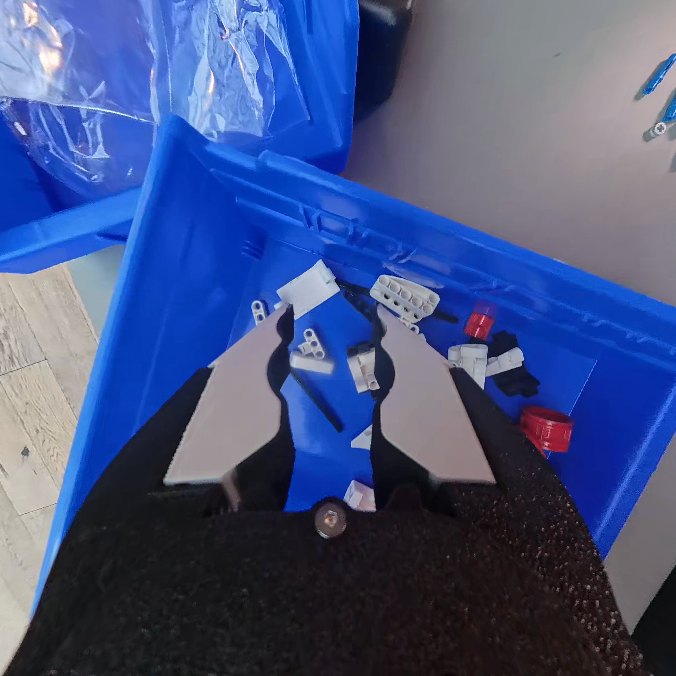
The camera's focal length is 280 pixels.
The distance of the surface at (x=512, y=131) from the surface at (x=196, y=161) is about 203 millimeters.
Between the surface at (x=270, y=58) and the surface at (x=389, y=420), the object deeper in the scene is the surface at (x=270, y=58).
Along the camera's viewing axis, the surface at (x=577, y=313) is 131 millimeters out.
From the viewpoint of this photo, the surface at (x=512, y=131) is 191 millimeters away.
Compared with the surface at (x=196, y=161), the surface at (x=508, y=76) is farther from the lens by 76 millimeters.
The vector from the surface at (x=270, y=58) to the surface at (x=577, y=313) has a length of 208 millimeters.
